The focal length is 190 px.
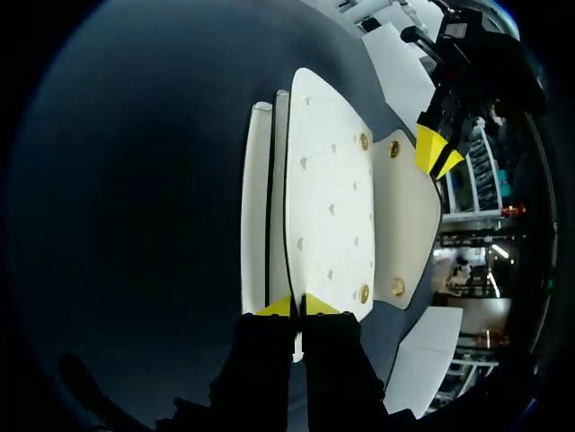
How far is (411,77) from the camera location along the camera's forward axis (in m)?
0.303

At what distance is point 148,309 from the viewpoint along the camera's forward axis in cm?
8.9

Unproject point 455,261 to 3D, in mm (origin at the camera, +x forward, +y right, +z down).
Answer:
(2484, 2823, 670)

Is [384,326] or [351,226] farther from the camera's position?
[384,326]

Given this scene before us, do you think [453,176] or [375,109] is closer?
[375,109]

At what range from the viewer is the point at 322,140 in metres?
0.127

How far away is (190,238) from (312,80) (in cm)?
15.2

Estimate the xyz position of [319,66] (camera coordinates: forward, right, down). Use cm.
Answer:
(22.0, 3.4, -24.4)

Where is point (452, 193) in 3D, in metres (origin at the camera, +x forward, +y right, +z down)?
(1.815, 1.966, -0.380)

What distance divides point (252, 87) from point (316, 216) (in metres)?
0.144

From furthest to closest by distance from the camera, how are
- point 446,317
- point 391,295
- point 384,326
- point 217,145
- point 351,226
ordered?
point 446,317 > point 384,326 > point 391,295 > point 351,226 > point 217,145

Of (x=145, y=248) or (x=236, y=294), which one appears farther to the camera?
(x=236, y=294)

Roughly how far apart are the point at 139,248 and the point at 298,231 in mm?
105

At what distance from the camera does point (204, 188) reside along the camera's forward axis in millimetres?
123

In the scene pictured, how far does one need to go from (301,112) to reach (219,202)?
8.5 centimetres

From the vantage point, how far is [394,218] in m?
0.179

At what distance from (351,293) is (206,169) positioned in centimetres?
15.3

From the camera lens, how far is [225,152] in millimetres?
133

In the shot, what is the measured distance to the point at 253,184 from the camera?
5.79 inches

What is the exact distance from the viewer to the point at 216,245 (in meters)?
0.127

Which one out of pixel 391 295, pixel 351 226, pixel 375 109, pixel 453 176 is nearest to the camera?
pixel 351 226

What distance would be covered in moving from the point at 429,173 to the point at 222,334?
0.220 m

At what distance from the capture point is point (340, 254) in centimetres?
13.9
